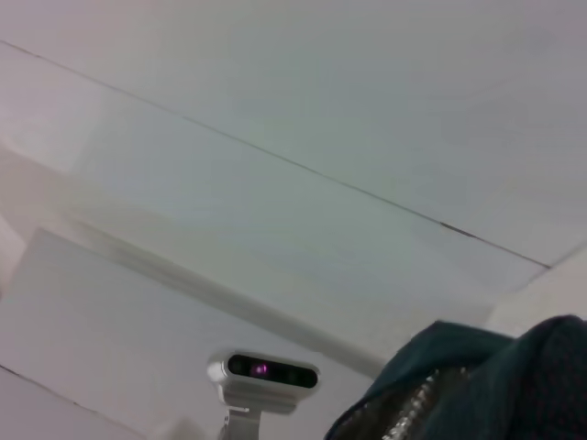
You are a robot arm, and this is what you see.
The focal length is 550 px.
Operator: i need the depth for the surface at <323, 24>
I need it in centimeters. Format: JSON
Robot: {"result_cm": 49.3}
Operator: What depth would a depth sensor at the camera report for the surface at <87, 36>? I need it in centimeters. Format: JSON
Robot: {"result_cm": 64.1}
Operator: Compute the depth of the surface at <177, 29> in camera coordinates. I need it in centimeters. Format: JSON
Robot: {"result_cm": 57.2}
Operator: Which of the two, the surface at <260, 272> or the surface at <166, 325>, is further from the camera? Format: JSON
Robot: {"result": "surface at <166, 325>"}
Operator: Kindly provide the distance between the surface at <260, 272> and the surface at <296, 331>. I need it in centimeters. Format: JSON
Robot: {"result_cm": 28.4}
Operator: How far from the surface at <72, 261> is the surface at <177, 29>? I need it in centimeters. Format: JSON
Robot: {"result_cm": 92.3}
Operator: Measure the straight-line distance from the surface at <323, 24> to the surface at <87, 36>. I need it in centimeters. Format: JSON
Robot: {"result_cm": 30.4}
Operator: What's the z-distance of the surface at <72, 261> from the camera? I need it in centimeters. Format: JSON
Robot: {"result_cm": 134.1}
